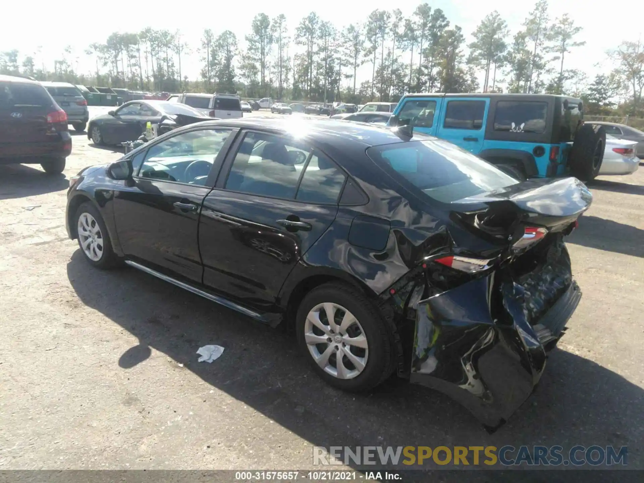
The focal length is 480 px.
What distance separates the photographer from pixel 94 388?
3010 mm

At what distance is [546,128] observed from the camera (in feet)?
24.0

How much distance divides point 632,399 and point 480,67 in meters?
73.6

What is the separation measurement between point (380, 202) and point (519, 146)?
18.3ft

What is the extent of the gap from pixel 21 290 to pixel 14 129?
542cm

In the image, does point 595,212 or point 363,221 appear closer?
point 363,221

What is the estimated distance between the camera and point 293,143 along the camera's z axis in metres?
3.39

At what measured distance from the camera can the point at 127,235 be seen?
4.37m

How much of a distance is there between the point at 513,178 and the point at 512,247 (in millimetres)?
1382

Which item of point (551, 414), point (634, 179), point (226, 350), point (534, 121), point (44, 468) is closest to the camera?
point (44, 468)

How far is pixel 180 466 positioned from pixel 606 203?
9902 millimetres

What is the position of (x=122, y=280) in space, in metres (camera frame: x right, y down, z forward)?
(-1.94, 0.38, 4.64)

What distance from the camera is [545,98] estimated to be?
24.2 feet

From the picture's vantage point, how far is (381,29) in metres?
79.4

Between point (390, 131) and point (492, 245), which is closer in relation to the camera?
point (492, 245)

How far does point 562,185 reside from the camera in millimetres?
3033

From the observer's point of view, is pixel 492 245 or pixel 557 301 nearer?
pixel 492 245

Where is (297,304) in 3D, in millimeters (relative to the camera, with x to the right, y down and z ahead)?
(-168, 427, 3260)

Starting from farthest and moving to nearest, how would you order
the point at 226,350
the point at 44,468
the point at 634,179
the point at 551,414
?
the point at 634,179 → the point at 226,350 → the point at 551,414 → the point at 44,468

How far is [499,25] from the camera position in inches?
2598

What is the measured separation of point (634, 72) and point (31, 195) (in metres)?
50.7

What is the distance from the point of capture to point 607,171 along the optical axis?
38.5ft

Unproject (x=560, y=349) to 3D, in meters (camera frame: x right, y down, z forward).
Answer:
(1.81, 0.82, 3.63)
